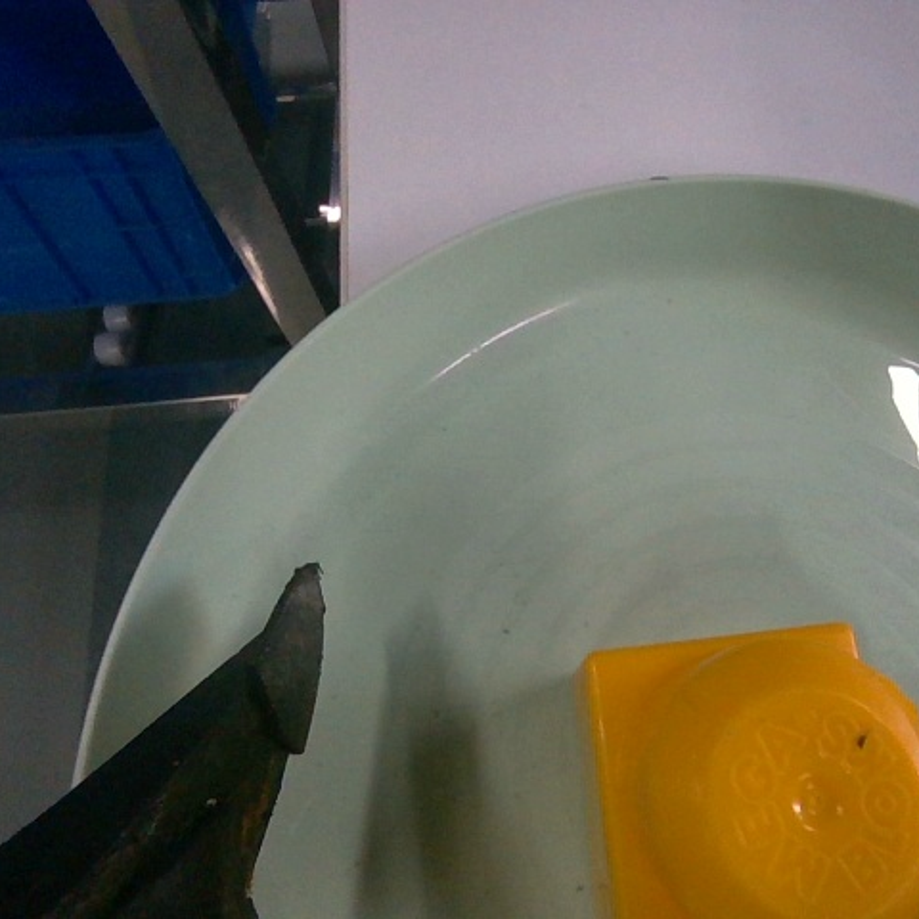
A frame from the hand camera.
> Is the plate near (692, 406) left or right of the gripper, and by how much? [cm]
Right by 1.5 cm.
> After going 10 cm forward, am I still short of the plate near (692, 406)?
No.
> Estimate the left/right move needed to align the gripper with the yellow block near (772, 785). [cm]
Right by 1.2 cm.
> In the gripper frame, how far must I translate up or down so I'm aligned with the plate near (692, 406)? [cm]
Up by 1.0 cm.
